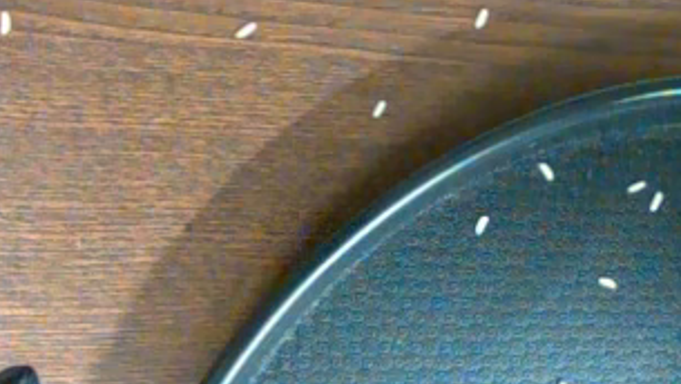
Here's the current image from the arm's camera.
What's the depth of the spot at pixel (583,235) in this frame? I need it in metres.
Around 0.222 m.
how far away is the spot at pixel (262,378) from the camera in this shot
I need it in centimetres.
It's 21.3 cm away.
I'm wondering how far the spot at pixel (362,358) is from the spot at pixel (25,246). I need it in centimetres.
Estimated: 9.8 cm.
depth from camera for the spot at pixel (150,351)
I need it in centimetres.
It's 21.3 cm away.
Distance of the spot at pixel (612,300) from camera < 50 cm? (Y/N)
Y
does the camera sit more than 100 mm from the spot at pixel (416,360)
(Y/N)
Y
